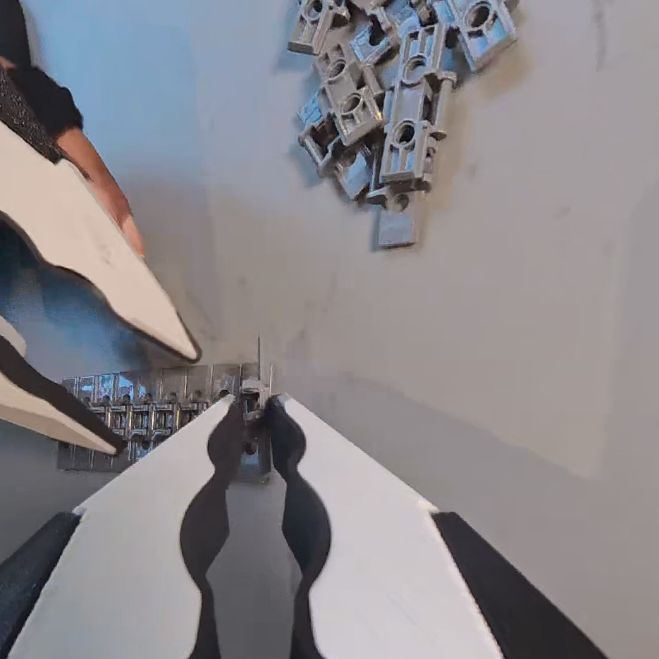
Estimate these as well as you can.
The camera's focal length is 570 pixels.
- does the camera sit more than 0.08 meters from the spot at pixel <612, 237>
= yes
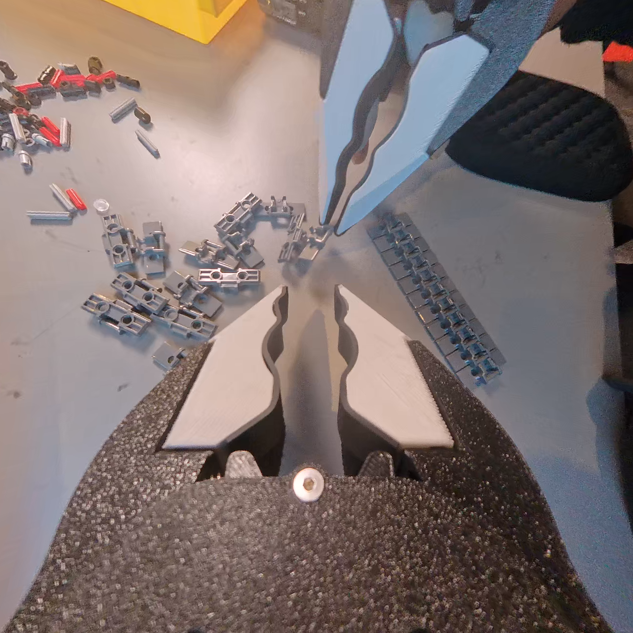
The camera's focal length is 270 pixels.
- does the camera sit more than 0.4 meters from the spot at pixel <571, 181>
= no
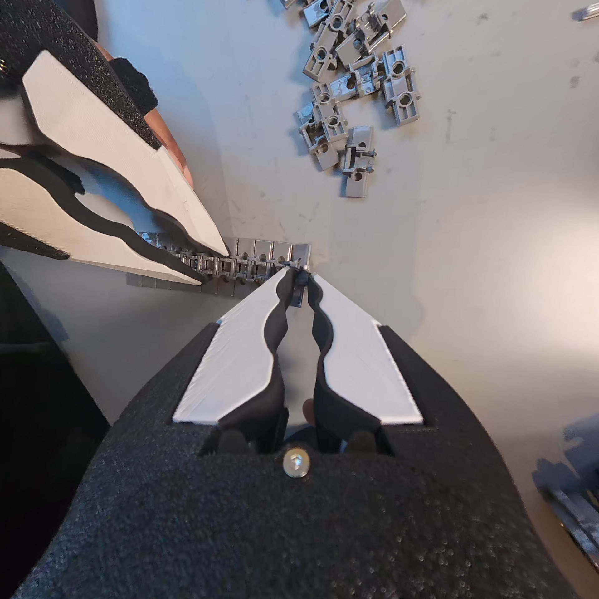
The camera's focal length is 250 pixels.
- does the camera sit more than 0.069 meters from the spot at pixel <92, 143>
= yes
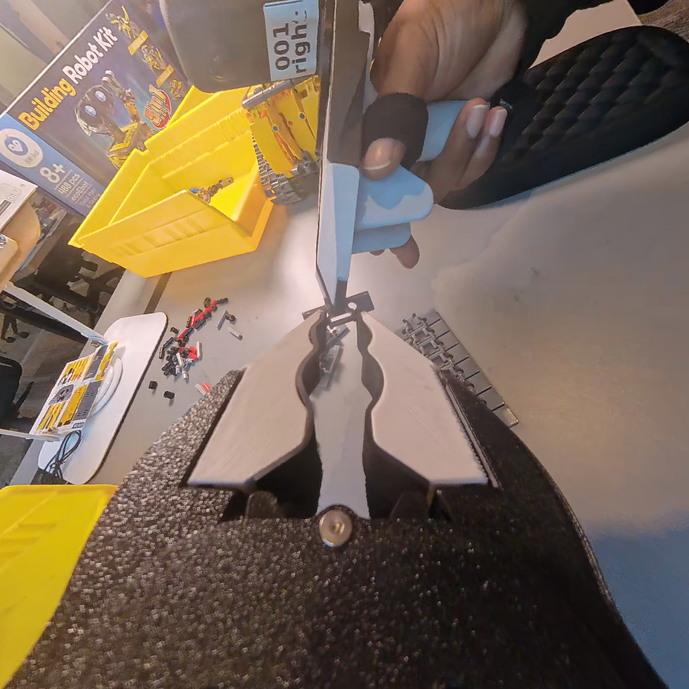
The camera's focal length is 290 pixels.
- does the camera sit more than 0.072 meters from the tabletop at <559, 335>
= yes
